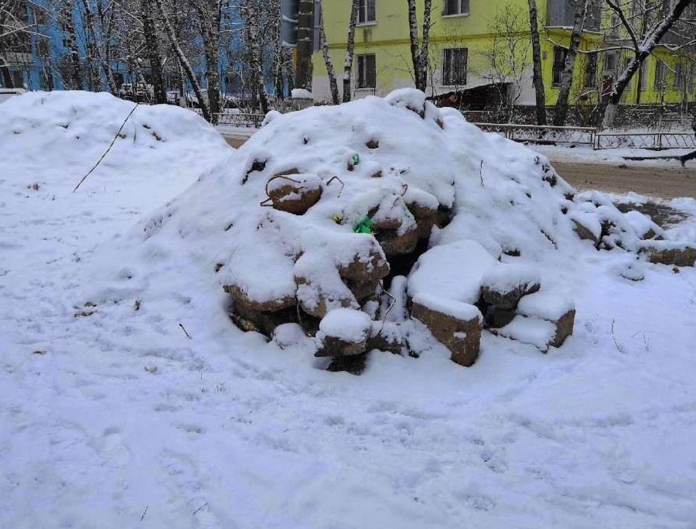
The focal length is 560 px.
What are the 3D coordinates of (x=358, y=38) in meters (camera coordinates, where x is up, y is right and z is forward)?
(12.48, 0.59, 30.34)

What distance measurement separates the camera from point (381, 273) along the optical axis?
4.18m

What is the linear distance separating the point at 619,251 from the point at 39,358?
19.1 feet

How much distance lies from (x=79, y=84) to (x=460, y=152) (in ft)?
96.3

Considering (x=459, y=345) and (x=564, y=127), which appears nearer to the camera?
(x=459, y=345)

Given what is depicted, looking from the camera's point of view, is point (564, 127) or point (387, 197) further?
point (564, 127)

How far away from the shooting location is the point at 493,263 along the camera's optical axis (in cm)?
455

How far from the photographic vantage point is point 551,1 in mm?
24394

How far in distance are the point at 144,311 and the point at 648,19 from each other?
815 inches

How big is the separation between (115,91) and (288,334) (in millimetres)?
25003

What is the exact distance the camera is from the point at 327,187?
4.95m

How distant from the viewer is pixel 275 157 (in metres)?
5.55

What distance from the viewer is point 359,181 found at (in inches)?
197

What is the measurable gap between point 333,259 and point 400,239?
83 centimetres

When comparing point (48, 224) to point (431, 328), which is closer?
point (431, 328)

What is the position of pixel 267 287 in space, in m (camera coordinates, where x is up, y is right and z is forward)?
(-0.17, -0.60, 4.21)

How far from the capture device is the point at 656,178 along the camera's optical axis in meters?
12.7

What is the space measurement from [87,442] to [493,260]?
3.20m

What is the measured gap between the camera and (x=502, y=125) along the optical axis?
64.2 ft

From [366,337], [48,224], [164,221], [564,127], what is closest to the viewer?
[366,337]

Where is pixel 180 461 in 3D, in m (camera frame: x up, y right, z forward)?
(-1.04, -0.89, 3.02)

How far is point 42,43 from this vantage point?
3470cm

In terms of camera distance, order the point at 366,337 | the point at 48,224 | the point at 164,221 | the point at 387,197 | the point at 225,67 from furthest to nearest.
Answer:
1. the point at 225,67
2. the point at 48,224
3. the point at 164,221
4. the point at 387,197
5. the point at 366,337
